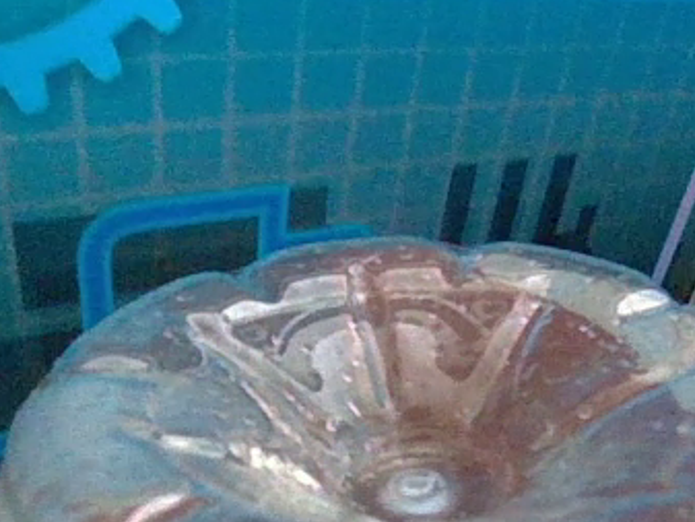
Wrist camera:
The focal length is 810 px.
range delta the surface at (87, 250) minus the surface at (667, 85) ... -13.5 cm
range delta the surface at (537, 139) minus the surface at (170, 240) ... 8.7 cm
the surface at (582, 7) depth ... 49.7 cm
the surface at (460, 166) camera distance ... 51.9 cm
